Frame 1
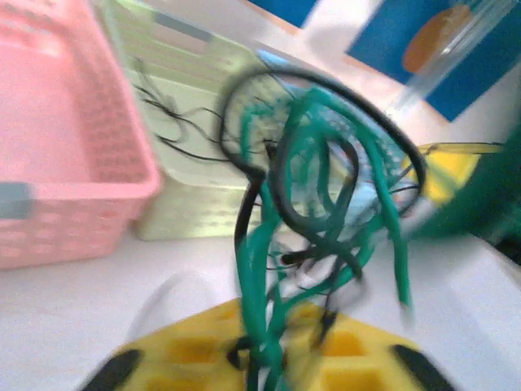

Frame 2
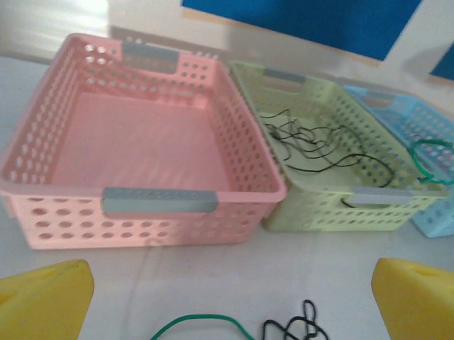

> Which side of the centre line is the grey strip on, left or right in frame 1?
Left.
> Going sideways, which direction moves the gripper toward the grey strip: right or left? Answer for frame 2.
Left.
